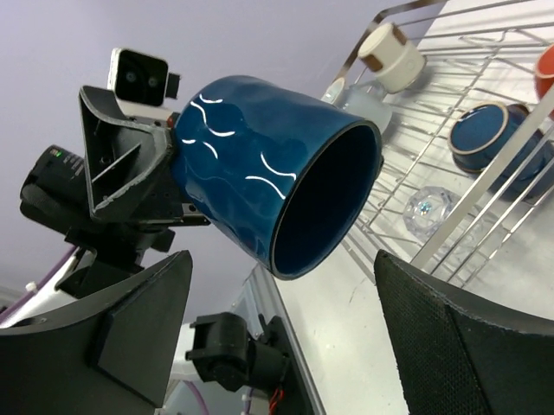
the blue mug at (278,166) camera range: 5 inches
the orange mug at (541,78) camera distance: 11 inches
object width the blue mug at (278,166): 4 inches
camera depth of the rack: 18 inches
